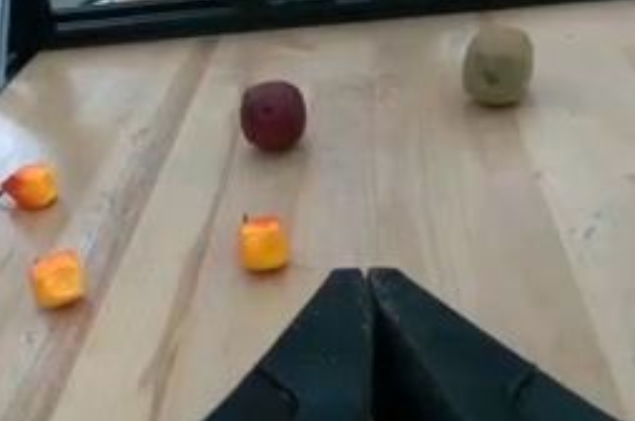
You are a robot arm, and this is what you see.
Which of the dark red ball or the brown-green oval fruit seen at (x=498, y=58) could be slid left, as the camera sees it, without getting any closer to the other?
the dark red ball
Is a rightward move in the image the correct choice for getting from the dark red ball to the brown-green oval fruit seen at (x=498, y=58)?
yes
